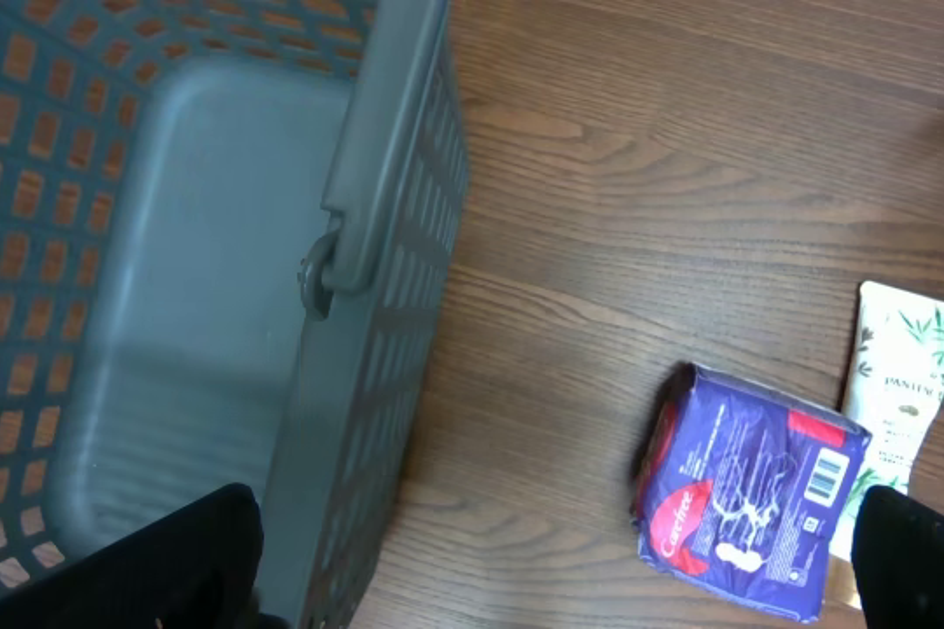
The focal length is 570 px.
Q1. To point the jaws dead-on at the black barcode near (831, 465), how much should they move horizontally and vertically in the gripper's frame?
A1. It's 175 millimetres to the right and 163 millimetres down.

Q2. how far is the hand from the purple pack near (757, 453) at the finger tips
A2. Something like 288 millimetres.

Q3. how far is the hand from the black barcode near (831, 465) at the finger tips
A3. Something like 313 millimetres.

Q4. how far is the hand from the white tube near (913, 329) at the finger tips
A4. Something like 382 millimetres.

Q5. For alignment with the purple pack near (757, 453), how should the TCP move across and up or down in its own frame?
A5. To line the gripper up with the purple pack near (757, 453) in its own frame, it should move 129 millimetres to the right and 156 millimetres down.

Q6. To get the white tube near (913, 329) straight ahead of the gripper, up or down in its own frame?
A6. For pointing at the white tube near (913, 329), the required vertical shift in the gripper's frame is down.

